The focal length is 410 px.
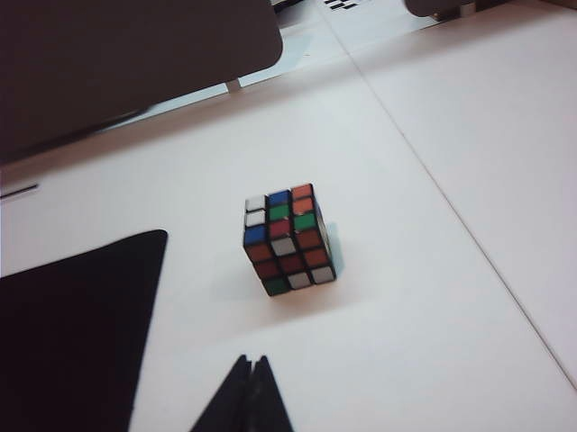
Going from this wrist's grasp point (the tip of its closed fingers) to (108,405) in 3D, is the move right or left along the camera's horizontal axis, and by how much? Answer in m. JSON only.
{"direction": "left", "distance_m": 0.123}

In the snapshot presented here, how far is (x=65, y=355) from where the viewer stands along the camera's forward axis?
0.342 meters

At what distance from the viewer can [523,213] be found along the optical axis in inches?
12.72

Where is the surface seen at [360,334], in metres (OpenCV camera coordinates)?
(0.046, 0.082, 0.282)

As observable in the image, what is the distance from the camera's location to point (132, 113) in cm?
77.8

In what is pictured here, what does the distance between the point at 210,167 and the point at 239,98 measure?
20.8 centimetres

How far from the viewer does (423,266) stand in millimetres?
312

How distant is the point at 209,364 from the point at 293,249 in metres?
0.103

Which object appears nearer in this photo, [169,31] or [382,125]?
[382,125]

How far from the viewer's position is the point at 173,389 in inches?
11.48

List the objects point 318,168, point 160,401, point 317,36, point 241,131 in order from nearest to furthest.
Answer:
point 160,401 < point 318,168 < point 241,131 < point 317,36

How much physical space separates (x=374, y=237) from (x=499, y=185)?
0.117 m

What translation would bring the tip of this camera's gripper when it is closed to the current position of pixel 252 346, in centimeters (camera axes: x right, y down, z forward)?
(-2.1, 5.9, 20.4)

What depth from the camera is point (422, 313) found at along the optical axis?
11.07 inches

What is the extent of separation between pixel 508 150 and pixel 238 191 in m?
0.279

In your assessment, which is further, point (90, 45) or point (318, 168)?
point (90, 45)

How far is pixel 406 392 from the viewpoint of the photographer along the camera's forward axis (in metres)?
0.243

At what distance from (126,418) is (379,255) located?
218 millimetres

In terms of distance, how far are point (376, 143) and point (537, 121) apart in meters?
0.159

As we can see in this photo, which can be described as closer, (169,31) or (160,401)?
(160,401)

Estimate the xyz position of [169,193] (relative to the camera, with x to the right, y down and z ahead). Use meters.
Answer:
(-0.152, -0.026, 0.505)

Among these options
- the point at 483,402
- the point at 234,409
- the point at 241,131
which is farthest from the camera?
the point at 241,131

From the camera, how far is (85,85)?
66.5cm

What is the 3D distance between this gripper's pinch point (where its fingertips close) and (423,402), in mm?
178

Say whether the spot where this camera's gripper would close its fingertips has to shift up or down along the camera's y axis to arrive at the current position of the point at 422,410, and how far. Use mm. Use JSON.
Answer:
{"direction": "down", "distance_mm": 74}

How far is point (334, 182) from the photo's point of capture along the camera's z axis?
428mm

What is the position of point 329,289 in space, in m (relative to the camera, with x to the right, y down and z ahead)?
(0.028, 0.058, 0.320)
